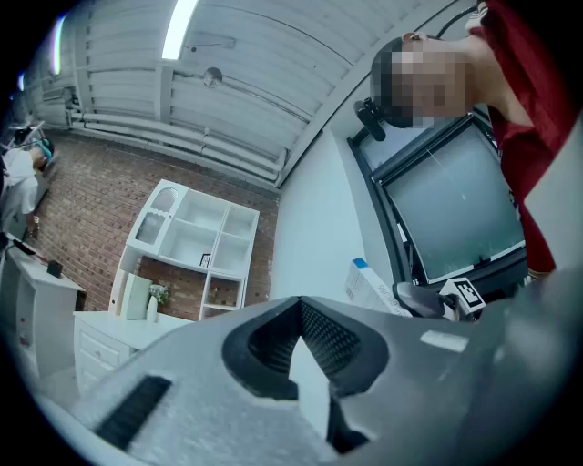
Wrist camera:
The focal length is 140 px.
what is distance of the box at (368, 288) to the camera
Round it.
18 centimeters.
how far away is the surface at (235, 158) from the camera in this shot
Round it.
151 centimeters.
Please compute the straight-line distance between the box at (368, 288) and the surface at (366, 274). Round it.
2 centimeters.
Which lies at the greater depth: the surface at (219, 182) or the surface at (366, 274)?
The surface at (219, 182).
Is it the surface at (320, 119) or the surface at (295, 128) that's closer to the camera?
The surface at (320, 119).
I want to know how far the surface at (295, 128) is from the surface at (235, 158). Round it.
86 centimeters.
